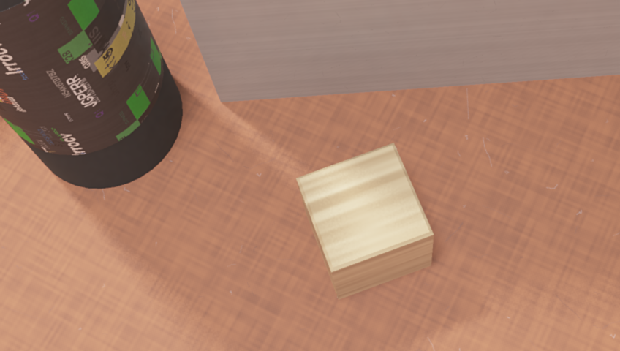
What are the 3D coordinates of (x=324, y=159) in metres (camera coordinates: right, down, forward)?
(0.007, -0.007, 0.439)

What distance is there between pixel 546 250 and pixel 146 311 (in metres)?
0.18

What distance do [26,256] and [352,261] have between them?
163 millimetres

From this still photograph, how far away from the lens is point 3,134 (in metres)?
0.46

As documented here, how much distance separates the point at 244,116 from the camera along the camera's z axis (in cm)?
45.2

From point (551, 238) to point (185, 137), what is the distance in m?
0.18

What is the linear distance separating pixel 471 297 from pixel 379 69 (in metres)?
0.11

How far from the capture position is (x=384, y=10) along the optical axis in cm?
38.5

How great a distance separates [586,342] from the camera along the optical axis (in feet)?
1.29

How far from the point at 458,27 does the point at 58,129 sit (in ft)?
0.57

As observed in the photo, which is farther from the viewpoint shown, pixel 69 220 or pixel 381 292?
pixel 69 220

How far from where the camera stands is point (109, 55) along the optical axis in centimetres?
36.1

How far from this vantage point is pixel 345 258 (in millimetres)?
372

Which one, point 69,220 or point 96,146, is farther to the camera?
point 69,220

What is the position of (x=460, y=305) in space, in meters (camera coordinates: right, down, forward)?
(0.066, 0.057, 0.405)

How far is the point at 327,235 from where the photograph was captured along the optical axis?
377 mm

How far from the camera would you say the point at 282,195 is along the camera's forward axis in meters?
0.43

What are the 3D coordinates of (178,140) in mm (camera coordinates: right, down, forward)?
(-64, -17, 451)

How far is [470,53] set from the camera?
0.42 m

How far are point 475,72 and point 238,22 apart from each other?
0.12m
